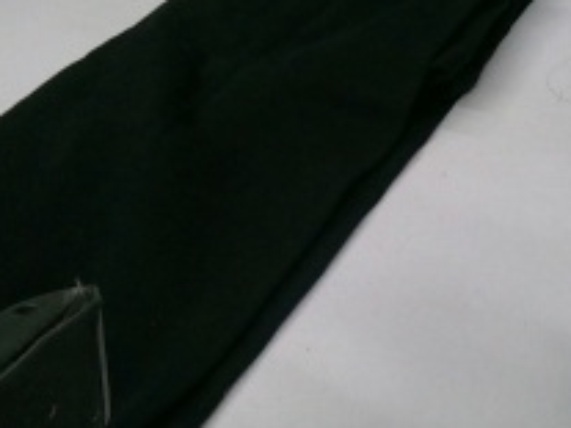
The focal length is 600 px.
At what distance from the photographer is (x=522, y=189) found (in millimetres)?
203

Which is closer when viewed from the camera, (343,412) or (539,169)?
(343,412)

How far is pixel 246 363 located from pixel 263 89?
144 millimetres

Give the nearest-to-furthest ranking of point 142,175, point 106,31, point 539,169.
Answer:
1. point 539,169
2. point 142,175
3. point 106,31

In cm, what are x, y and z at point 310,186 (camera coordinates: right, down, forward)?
(1.0, -1.0, 22.6)

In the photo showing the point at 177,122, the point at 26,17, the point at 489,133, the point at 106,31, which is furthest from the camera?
the point at 26,17

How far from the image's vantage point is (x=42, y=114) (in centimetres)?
31.9

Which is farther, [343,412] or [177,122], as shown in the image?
[177,122]

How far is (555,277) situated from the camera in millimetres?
174

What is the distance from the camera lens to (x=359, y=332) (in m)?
0.18

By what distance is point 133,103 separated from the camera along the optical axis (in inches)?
12.01

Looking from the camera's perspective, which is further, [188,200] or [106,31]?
[106,31]

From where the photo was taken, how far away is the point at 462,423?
0.15 meters

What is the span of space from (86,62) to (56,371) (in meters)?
0.31

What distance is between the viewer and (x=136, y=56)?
1.123 ft

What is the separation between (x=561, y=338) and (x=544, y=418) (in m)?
0.03

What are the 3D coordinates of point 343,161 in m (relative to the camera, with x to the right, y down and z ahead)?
(0.023, -0.020, 0.230)

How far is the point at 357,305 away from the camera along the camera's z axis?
0.19 meters

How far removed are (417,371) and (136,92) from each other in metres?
0.21

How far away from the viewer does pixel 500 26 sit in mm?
270

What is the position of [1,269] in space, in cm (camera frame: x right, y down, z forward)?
(-10.7, 2.1, 23.5)

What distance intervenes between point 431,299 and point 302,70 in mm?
143

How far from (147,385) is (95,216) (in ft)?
0.29
